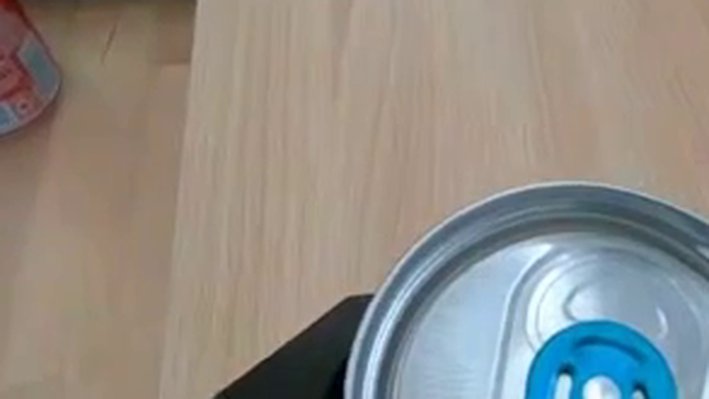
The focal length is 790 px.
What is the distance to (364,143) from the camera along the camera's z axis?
0.839ft

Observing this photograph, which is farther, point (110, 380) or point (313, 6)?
point (110, 380)

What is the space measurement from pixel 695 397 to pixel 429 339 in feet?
0.087

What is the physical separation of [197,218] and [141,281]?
17.3 centimetres

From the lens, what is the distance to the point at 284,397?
0.077 m

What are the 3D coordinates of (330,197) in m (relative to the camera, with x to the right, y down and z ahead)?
(-0.006, -0.001, 0.246)

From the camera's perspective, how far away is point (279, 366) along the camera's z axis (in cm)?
8.4

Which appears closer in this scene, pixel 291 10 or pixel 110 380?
pixel 291 10

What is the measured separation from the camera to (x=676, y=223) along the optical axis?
0.259 feet

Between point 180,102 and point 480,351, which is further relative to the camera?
point 180,102

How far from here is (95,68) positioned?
0.485 meters

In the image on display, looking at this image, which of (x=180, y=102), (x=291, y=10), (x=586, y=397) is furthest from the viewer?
(x=180, y=102)

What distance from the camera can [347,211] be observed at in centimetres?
24.3

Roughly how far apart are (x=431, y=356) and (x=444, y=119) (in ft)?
0.611

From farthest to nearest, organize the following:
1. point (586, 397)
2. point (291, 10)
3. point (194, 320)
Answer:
point (291, 10)
point (194, 320)
point (586, 397)

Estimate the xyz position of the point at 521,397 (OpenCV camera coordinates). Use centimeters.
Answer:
(1.6, 1.9, 7.4)

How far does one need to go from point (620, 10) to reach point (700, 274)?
0.728 ft

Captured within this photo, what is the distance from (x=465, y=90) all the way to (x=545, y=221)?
18.6 cm

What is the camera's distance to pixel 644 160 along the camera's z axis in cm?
23.9

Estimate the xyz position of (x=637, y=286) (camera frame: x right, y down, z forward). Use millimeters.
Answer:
(29, 9, 77)

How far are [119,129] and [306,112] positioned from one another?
0.224m

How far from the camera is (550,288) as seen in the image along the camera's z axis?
0.260ft

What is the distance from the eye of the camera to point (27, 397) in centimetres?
38.2
